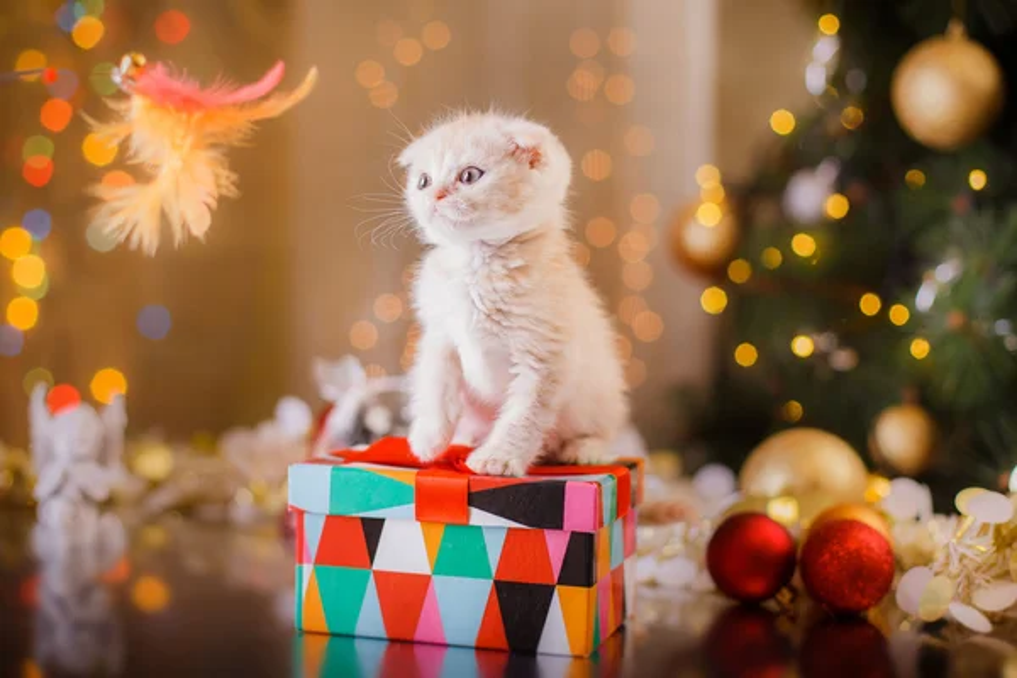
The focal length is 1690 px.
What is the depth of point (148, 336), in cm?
155.1
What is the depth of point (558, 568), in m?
0.919
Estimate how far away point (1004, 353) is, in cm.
123.1
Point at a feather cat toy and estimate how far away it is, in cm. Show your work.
Location: (180, 146)
Opposite edges: (107, 231), (280, 61)
Size in pixels = sqrt((280 - 107)**2 + (231 - 61)**2) = 243 px
True size ~ 14.7 cm
Distance from the camera = focal length * true size / size in pixels = 1690 * 14.7 / 243 = 102.2 cm
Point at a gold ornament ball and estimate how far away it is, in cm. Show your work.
Location: (948, 90)
Opposite edges: (928, 144), (963, 27)
Size in pixels = sqrt((963 - 928)**2 + (144 - 27)**2) = 122 px
True size ~ 8.9 cm
Distance from the camera = focal length * true size / size in pixels = 1690 * 8.9 / 122 = 123.3 cm
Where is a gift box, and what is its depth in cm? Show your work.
Location: (465, 551)
Opposite edges: (295, 541), (631, 561)
Size in pixels = sqrt((631 - 295)**2 + (561 - 541)**2) = 337 px
True size ~ 18.6 cm
Distance from the camera = focal length * true size / size in pixels = 1690 * 18.6 / 337 = 93.3 cm
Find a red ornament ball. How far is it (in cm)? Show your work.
Location: (751, 556)
Opposite edges: (724, 521), (775, 594)
Size in pixels = sqrt((775 - 724)**2 + (594 - 521)**2) = 89 px
True size ~ 5.4 cm
Distance from the camera = focal length * true size / size in pixels = 1690 * 5.4 / 89 = 102.5 cm
